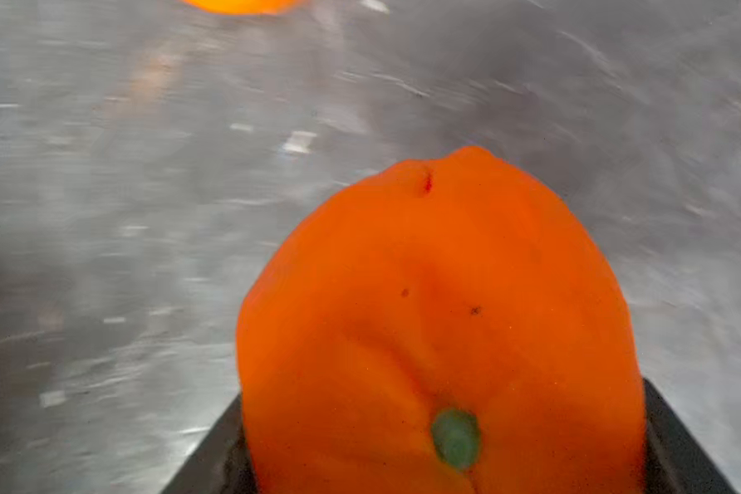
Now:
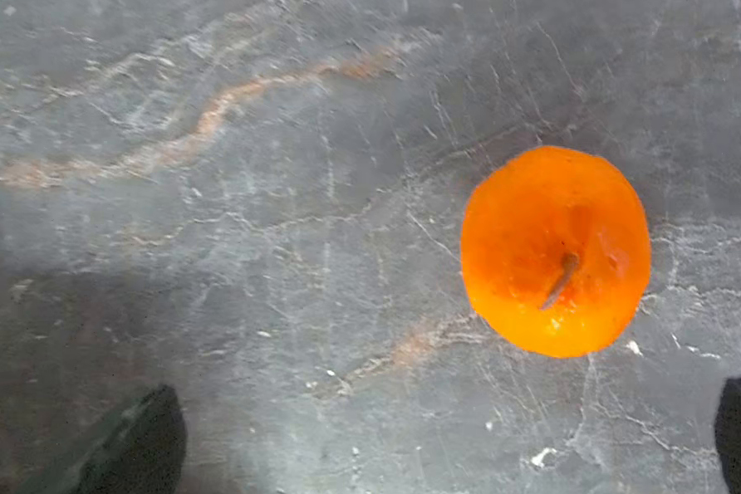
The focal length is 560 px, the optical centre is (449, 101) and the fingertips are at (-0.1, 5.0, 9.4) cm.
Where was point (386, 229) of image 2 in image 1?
out of view
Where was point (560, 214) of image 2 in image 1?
out of view
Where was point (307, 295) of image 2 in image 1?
[38, 54]
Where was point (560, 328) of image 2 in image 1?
out of view
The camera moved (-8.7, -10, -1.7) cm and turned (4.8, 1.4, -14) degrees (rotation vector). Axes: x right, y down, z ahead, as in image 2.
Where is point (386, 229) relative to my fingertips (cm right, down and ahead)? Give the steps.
In image 1: out of view, so can't triangulate
Estimated depth ≈ 20.9 cm
Right of the camera ≈ -2.4 cm
Down from the camera ≈ 4.5 cm
From the fingertips = (right, down, depth) − fingertips = (-2.4, 4.5, 20.9) − (-0.1, 5.0, 9.4) = (-2.3, -0.5, 11.5) cm
Would closing now pinch that exact spot? no
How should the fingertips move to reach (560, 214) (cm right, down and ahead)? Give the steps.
In image 1: out of view, so can't triangulate
Estimated depth ≈ 16.5 cm
Right of the camera ≈ 3.3 cm
Down from the camera ≈ 3.1 cm
From the fingertips = (right, down, depth) − fingertips = (3.3, 3.1, 16.5) − (-0.1, 5.0, 9.4) = (3.4, -1.9, 7.1) cm
Would closing now pinch that exact spot? no
